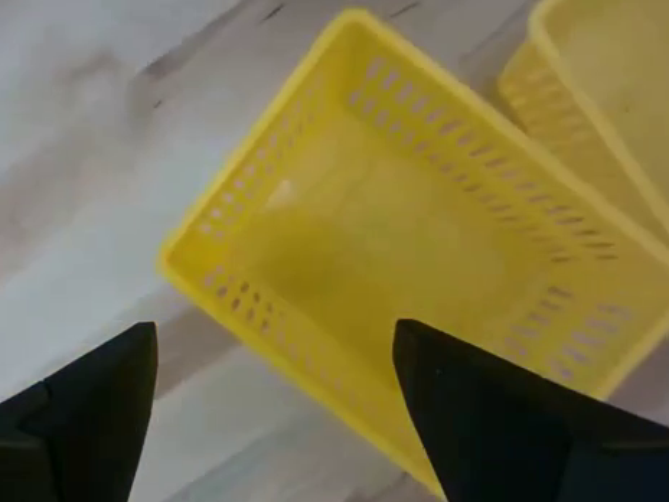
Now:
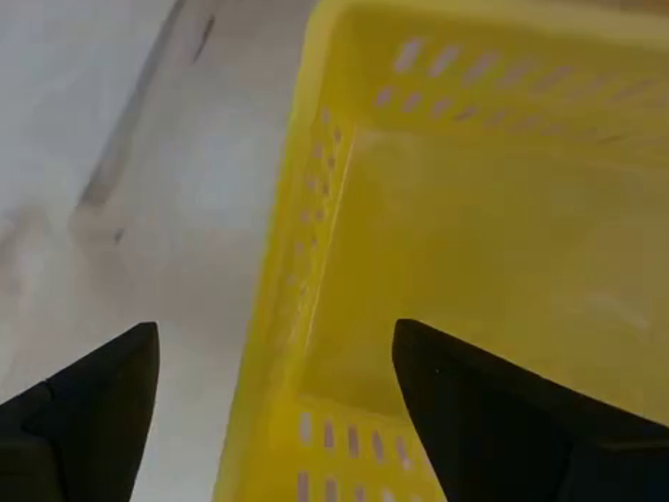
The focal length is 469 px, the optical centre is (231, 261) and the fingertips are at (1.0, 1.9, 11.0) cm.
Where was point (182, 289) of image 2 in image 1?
[180, 157]
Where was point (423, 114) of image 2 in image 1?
[368, 118]
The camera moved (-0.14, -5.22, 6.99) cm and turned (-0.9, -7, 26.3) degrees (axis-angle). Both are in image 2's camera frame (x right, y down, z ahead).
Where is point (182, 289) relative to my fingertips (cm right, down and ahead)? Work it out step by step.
Match in image 1: (180, 157)
Lens distortion: small
Corrected for the turn = (180, 157) rotated by (0.9, 7, -26.3) degrees = (193, 171)
Parallax in y = 171 - 289 = -118 px
Pixels from centre = 171 - 261 = -90 px
Depth = (focal length * move down - pixels from centre * move ahead) / parallax = (469 * (-5.22) - (-90) * 6.99) / (-118) = (-2448.18 - (-629.1)) / (-118) = -1819.08 / (-118) = 15.4 cm
Right of the camera = (x - centre x) * depth / focal length = (182 - 231) * 15.4 / 469 = -1.6 cm
Down from the camera = (y - centre y) * depth / focal length = (289 - 261) * 15.4 / 469 = 0.9 cm
From the fingertips = (right, down, depth) - fingertips = (-1.6, 0.9, 15.4) - (1.0, 1.9, 11.0) = (-2.6, -1.0, 4.4) cm
Between the fingers? no
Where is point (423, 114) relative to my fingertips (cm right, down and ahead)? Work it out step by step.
Match in image 1: (368, 118)
Lens distortion: small
Corrected for the turn = (368, 118) rotated by (0.9, 7, -26.3) degrees = (348, 44)
Parallax in x = 348 - 423 = -75 px
Pixels from centre = 348 - 231 = 117 px
Depth = (focal length * move right - pixels from centre * move ahead) / parallax = (469 * (-0.14) - 117 * 6.99) / (-75) = (-65.66 - 817.83) / (-75) = -883.49 / (-75) = 11.8 cm
Right of the camera = (x - centre x) * depth / focal length = (423 - 231) * 11.8 / 469 = 4.8 cm
Down from the camera = (y - centre y) * depth / focal length = (114 - 261) * 11.8 / 469 = -3.7 cm
From the fingertips = (right, down, depth) - fingertips = (4.8, -3.7, 11.8) - (1.0, 1.9, 11.0) = (3.8, -5.6, 0.8) cm
Between the fingers? no
